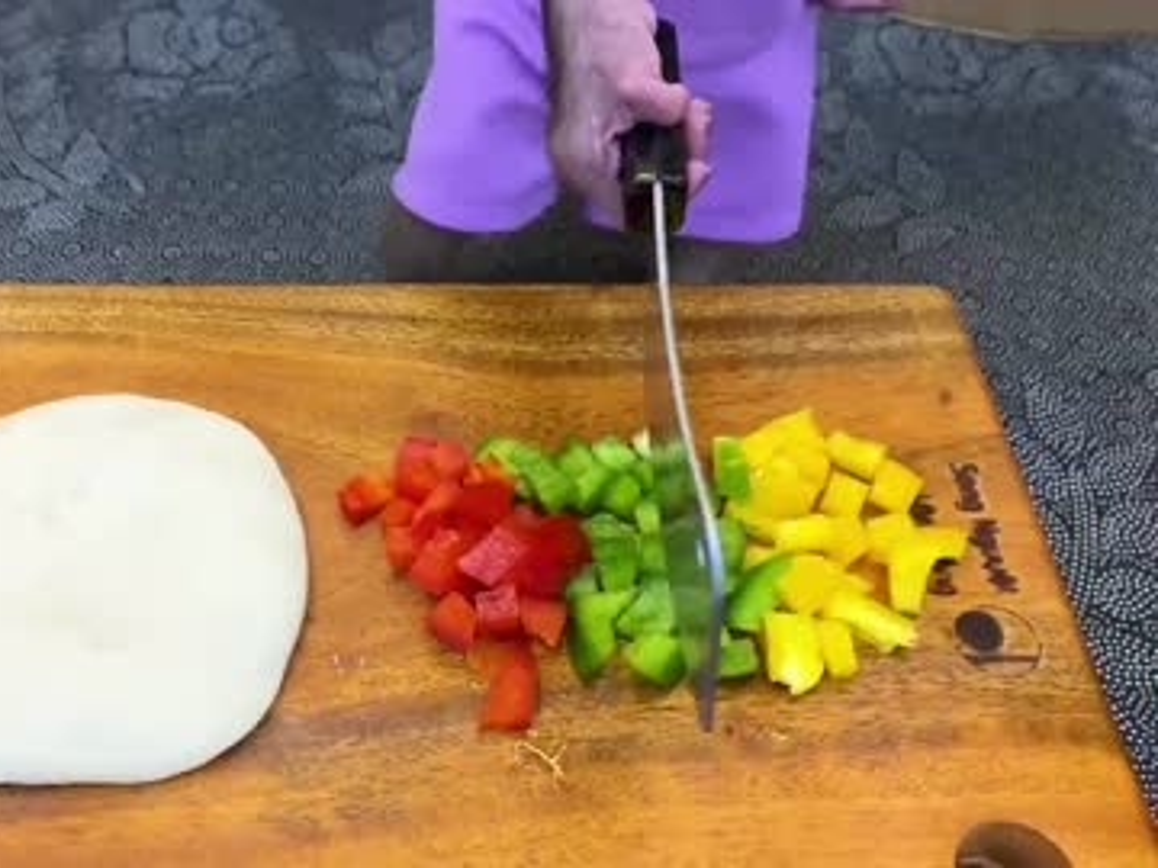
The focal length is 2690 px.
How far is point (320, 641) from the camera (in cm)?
80.5
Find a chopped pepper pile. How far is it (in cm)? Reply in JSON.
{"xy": [615, 570], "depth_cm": 81.4}
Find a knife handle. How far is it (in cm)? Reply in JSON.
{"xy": [654, 152], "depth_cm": 81.3}
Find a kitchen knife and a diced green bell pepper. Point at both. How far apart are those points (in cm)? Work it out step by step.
Kitchen knife: at (670, 400), depth ≈ 80.9 cm
Diced green bell pepper: at (593, 631), depth ≈ 80.0 cm
Difference across the image ≈ 7.3 cm
Depth difference = 80.9 - 80.0 = 0.9 cm
Distance = sqrt(difference across the image^2 + depth difference^2) = sqrt(7.3^2 + 0.9^2) = 7.4 cm
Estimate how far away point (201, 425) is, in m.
0.852
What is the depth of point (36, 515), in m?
0.821
